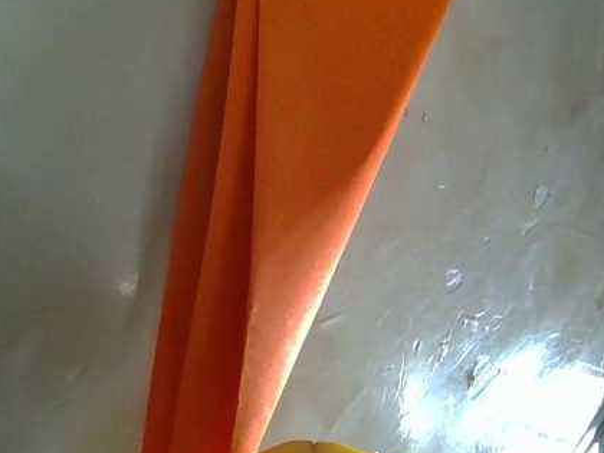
Could you estimate how far the spot at (x=309, y=273) is from the camera? In meters, please. 0.097 m
Could you estimate how far the spot at (x=544, y=92) is from the camera? In meters, please. 0.160 m
Could you estimate how far the spot at (x=239, y=324) is from the camera? In meters, please. 0.091 m
Could you estimate how far the spot at (x=101, y=62) is from the camera? In meters, please. 0.074 m
Could you estimate how far the spot at (x=53, y=196) is from the camera? In meters, please. 0.073 m
Could you estimate how far the spot at (x=32, y=376) is from the camera? In meters, please. 0.076 m
In this photo, does the spot at (x=33, y=141) lie less than 0.1 m from the point the shot was taken from? yes
For the log: distance between the spot at (x=309, y=273) and the spot at (x=33, y=141)? In meters, please. 0.047 m
